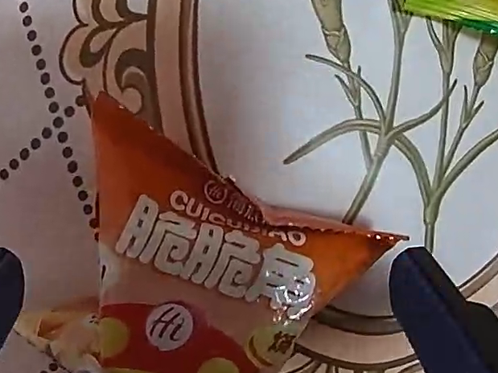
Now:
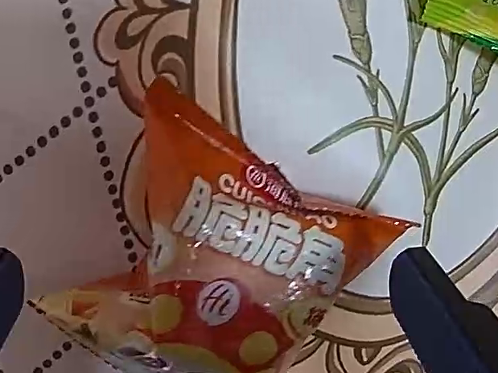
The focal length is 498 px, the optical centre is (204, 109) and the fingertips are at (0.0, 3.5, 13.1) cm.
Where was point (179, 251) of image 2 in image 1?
[125, 272]
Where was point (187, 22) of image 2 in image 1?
[145, 34]
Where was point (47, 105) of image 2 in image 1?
[18, 128]
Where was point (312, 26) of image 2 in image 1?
[281, 26]
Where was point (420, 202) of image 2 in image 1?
[418, 210]
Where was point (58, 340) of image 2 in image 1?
[40, 358]
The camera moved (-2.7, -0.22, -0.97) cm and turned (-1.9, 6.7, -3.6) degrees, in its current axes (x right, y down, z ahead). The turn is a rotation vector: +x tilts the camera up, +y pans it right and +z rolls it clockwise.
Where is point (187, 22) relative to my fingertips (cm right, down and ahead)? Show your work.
Same point in image 1: (145, 34)
Lens distortion: small
With the camera's turn undone = (145, 34) rotated by (1.9, -6.7, 3.6) degrees = (90, 10)
Shift in x = 90 - 187 = -97 px
Pixels from centre = 90 - 204 = -114 px
Depth = (focal length * move right - pixels from centre * move ahead) / shift = (498 * (-2.7) - (-114) * (-0.97)) / (-97) = (-1344.6 - 110.58) / (-97) = -1455.18 / (-97) = 15.0 cm
Right of the camera = (x - centre x) * depth / focal length = (187 - 204) * 15.0 / 498 = -0.5 cm
Down from the camera = (y - centre y) * depth / focal length = (22 - 109) * 15.0 / 498 = -2.6 cm
Offset = (right, down, depth) - fingertips = (-0.5, -2.6, 15.0) - (0.0, 3.5, 13.1) = (-0.5, -6.1, 1.9) cm
Would the fingertips close on that exact spot? no
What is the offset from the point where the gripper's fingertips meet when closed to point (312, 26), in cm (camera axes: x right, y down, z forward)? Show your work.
Same point in image 1: (281, 26)
Lens distortion: small
With the camera's turn undone = (281, 26) rotated by (1.9, -6.7, 3.6) degrees = (228, 13)
Shift in x = 228 - 312 = -84 px
Pixels from centre = 228 - 204 = 24 px
Depth = (focal length * move right - pixels from centre * move ahead) / shift = (498 * (-2.7) - 24 * (-0.97)) / (-84) = (-1344.6 - (-23.28)) / (-84) = -1321.32 / (-84) = 15.7 cm
Right of the camera = (x - centre x) * depth / focal length = (312 - 204) * 15.7 / 498 = 3.4 cm
Down from the camera = (y - centre y) * depth / focal length = (26 - 109) * 15.7 / 498 = -2.6 cm
Offset = (right, down, depth) - fingertips = (3.4, -2.6, 15.7) - (0.0, 3.5, 13.1) = (3.4, -6.1, 2.6) cm
Would the fingertips close on that exact spot? no
